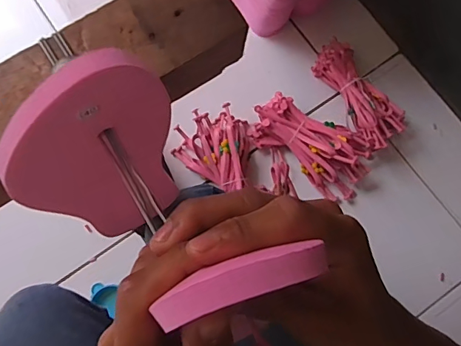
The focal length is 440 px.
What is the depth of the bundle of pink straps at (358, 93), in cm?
81.3
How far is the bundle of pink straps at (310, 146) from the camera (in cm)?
79.8
